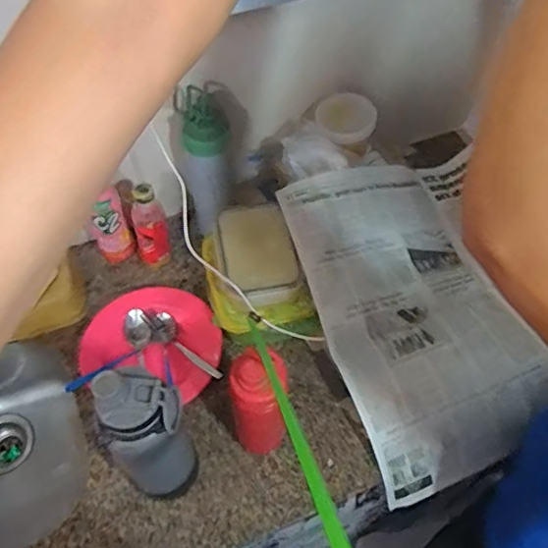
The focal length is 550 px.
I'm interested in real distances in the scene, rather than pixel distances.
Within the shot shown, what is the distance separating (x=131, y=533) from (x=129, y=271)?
0.429m

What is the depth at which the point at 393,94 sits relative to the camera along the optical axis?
1044 mm

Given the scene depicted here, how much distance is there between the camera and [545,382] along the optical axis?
820 millimetres

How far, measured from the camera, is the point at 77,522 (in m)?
0.739

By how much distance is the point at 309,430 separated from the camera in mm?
814

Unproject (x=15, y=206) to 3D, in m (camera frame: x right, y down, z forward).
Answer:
(-0.106, -0.028, 0.225)

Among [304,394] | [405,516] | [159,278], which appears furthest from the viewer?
[405,516]

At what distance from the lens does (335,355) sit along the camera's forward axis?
81.2 centimetres

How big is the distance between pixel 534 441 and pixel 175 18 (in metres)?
0.658

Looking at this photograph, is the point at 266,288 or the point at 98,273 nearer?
the point at 266,288

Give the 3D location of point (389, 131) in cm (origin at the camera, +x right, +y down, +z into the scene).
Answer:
(23.3, -28.9, 110.7)

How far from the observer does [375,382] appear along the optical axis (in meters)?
0.801

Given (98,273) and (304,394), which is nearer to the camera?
(304,394)

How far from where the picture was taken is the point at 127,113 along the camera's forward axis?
26.0 cm

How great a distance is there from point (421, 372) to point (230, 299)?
0.992 feet

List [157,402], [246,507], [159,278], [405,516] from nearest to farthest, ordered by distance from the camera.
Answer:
[157,402]
[246,507]
[159,278]
[405,516]

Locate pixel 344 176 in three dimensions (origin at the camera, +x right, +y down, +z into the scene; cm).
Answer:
(11.3, -15.7, 87.9)

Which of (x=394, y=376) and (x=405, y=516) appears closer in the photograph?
(x=394, y=376)

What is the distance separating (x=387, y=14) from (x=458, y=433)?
0.670 meters

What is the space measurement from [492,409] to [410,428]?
0.134 meters

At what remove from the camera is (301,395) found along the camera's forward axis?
0.842m

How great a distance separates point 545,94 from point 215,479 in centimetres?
64.6

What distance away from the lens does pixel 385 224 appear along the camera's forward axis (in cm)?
89.1
